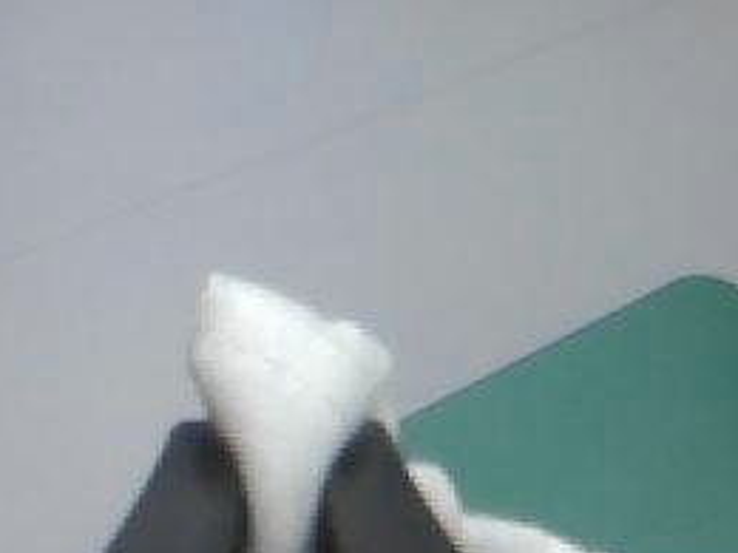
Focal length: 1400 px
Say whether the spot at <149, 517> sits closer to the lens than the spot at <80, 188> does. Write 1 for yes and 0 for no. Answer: 1
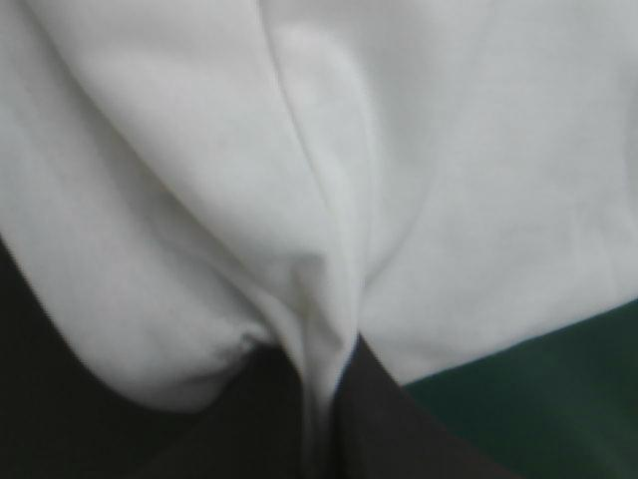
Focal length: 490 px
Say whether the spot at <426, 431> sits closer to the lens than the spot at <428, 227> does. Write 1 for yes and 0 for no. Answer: 1
